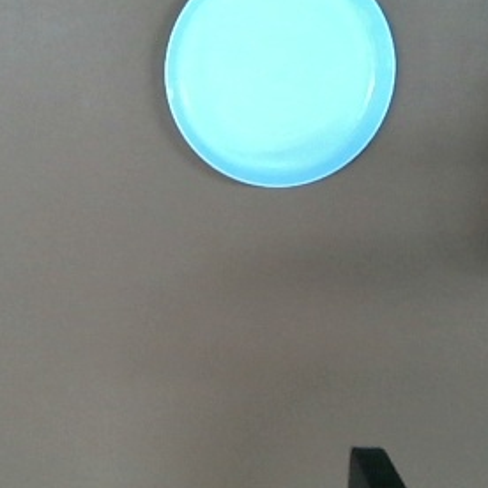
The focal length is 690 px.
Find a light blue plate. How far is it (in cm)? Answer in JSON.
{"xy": [280, 64], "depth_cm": 56.6}
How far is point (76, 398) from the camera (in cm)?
63.3
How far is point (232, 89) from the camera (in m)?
0.570
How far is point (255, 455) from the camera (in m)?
0.645
